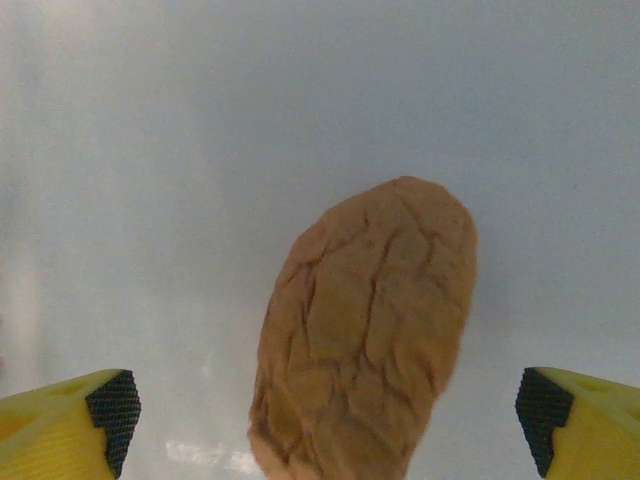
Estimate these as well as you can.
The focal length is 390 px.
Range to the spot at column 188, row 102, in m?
0.136 m.

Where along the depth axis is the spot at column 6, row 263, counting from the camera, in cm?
14.9 cm.

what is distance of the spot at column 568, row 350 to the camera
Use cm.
12.2 cm.

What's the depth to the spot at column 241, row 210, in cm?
13.5 cm.

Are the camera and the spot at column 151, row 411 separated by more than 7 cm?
Yes.

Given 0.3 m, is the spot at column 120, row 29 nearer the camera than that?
Yes.

